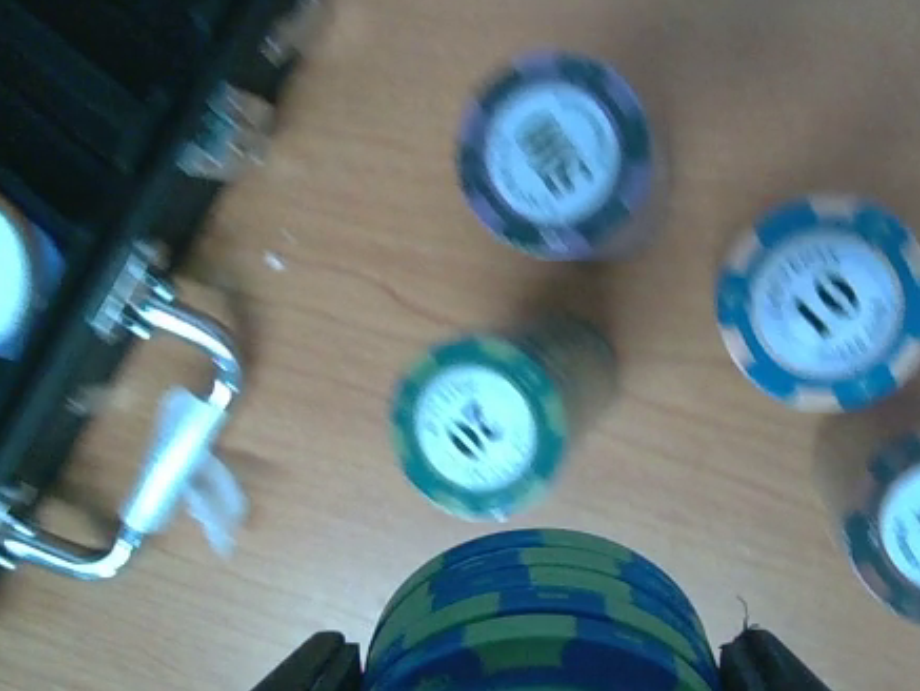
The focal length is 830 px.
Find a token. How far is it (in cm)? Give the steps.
Position in the image: (826, 289)
Edge pixels: (762, 219), (895, 391)
Size in pixels = √((895 - 762)² + (391 - 219)²) = 217 px
Physical size ≈ 4.1 cm
Distance = focal length × physical size / size in pixels = 830 × 4.1 / 217 = 15.7 cm
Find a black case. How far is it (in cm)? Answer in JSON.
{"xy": [76, 47], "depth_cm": 24.4}
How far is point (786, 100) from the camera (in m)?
0.217
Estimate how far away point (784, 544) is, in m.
0.231
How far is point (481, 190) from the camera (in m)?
0.169
